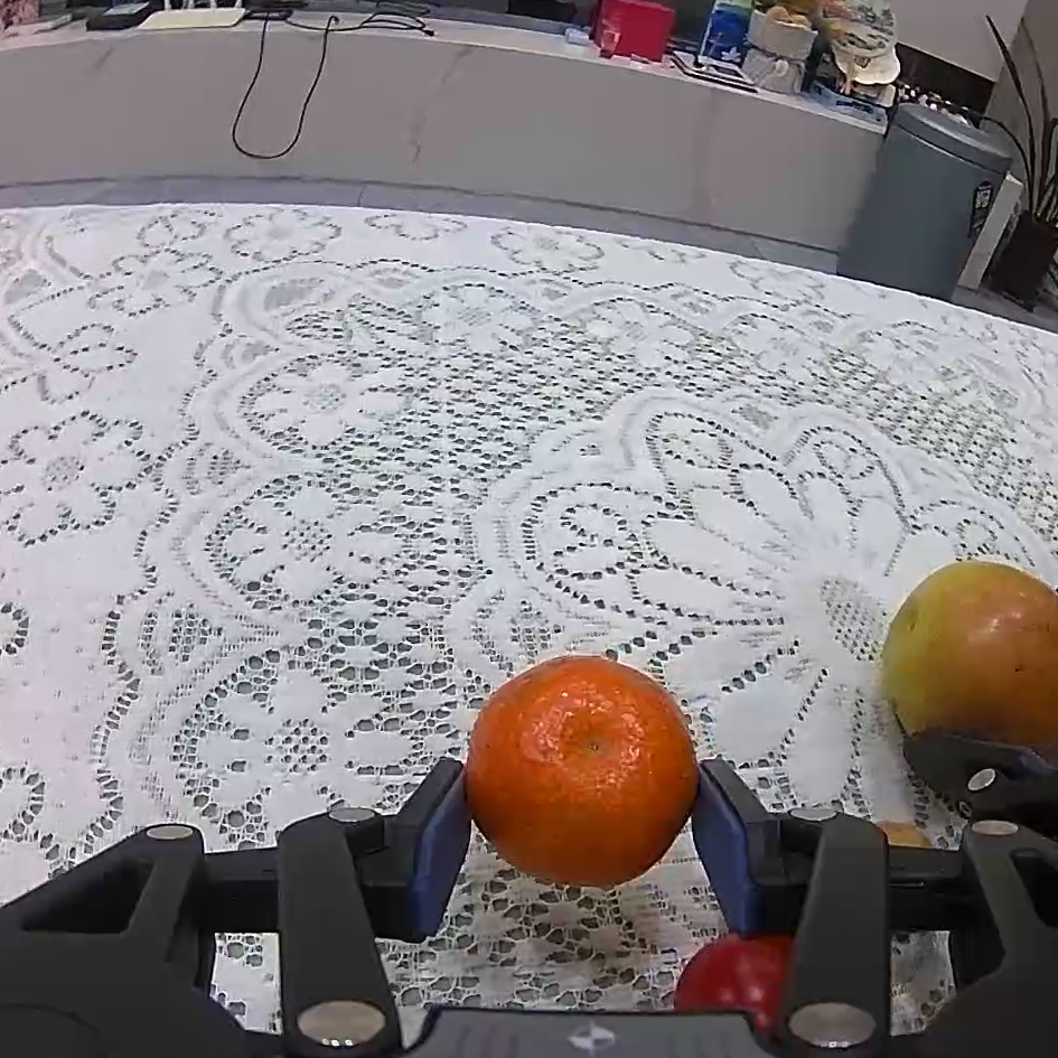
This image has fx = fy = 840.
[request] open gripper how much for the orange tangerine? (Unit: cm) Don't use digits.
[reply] Four centimetres.
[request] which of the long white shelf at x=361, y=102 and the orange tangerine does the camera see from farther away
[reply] The long white shelf.
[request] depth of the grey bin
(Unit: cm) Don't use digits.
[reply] One hundred forty centimetres.
